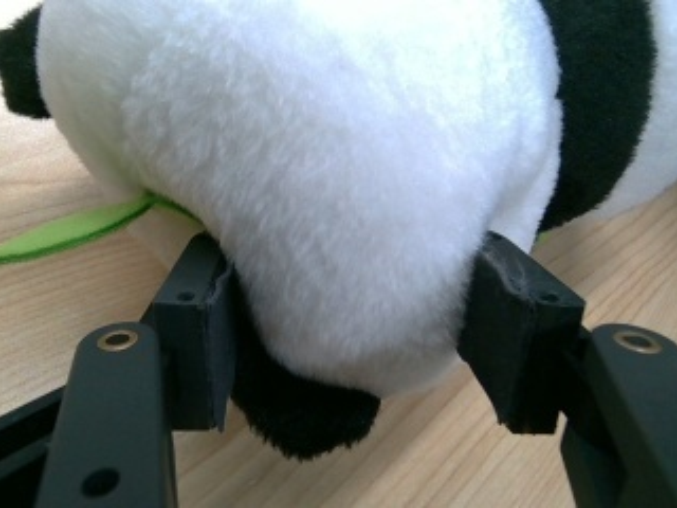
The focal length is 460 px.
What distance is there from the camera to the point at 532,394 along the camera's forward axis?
0.255ft

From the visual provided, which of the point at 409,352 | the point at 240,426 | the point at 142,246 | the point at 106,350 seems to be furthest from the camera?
the point at 142,246

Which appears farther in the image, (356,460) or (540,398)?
(356,460)

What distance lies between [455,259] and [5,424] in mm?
78

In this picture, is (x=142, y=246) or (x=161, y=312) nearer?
(x=161, y=312)

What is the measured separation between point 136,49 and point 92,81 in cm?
1.1

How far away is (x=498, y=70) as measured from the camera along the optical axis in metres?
0.098

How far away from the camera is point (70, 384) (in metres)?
0.057

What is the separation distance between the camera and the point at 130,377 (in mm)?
60

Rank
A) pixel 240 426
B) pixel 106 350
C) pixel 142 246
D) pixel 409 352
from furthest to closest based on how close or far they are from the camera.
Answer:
pixel 142 246
pixel 240 426
pixel 409 352
pixel 106 350

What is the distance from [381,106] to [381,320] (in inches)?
1.50

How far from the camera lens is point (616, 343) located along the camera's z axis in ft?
0.230

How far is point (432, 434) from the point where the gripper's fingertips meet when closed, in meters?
0.075

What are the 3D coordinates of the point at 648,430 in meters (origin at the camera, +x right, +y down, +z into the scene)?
(0.035, 0.020, 0.055)

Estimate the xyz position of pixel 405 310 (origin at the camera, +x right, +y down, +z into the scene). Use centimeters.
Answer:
(1.2, 1.0, 8.7)

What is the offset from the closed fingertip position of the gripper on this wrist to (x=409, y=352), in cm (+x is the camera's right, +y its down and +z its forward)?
(1.4, 1.7, -2.1)

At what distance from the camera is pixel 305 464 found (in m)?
0.132

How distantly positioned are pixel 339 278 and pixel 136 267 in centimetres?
9.4

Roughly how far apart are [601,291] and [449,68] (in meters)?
0.167

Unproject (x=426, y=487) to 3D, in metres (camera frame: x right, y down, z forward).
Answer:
(0.026, 0.071, 0.141)

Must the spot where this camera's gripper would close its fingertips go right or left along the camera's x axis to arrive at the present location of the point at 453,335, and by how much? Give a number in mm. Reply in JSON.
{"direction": "right", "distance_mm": 23}

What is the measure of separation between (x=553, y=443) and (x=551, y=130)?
11.0 cm

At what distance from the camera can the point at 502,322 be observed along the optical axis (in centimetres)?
8.0

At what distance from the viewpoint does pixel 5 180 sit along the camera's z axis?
0.490ft

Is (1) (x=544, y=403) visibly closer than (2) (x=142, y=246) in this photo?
Yes

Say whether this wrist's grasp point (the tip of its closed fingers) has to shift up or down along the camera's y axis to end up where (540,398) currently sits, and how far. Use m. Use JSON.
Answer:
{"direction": "down", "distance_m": 0.022}

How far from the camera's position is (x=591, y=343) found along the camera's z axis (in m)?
0.071
